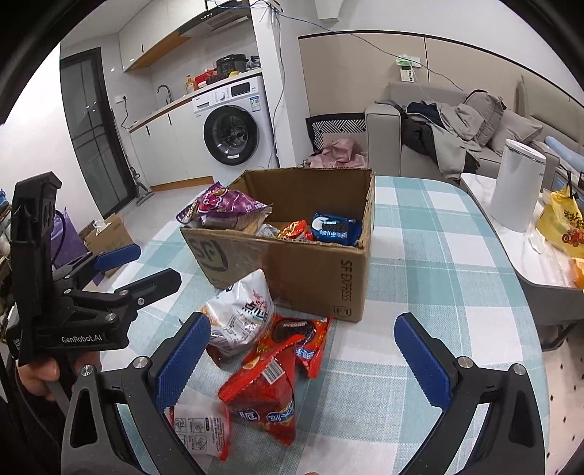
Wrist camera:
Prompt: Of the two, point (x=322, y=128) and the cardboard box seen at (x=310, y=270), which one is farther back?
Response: Point (x=322, y=128).

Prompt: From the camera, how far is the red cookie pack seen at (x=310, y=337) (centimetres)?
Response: 20.7 cm.

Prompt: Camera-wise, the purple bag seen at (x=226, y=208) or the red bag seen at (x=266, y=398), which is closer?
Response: The red bag.

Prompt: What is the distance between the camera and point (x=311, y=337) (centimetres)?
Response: 20.7 cm.

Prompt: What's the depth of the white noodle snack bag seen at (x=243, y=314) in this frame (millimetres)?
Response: 184 mm.

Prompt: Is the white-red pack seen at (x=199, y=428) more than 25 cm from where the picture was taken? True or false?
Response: False.

